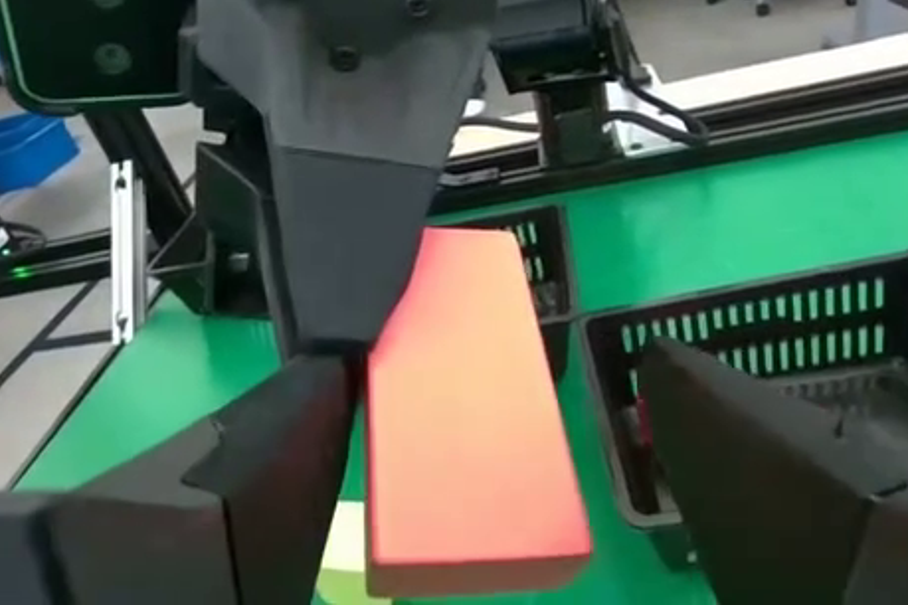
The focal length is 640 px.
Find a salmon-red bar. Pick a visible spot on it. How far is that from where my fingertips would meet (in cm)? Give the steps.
Where the fingertips would meet: at (495, 362), depth ≈ 10.9 cm
Salmon-red bar: at (477, 524), depth ≈ 8.2 cm
Ahead = object depth - fingertip depth = 8.2 - 10.9 = -2.7 cm
Right of the fingertips ≈ -0.5 cm
Down from the fingertips ≈ 1.6 cm
Distance = √(ahead² + right² + down²) = √((-2.7)² + (-0.5)² + 1.6²) = 3.2 cm
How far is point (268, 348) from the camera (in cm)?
41.7
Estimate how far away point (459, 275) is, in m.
0.113
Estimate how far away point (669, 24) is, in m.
3.168
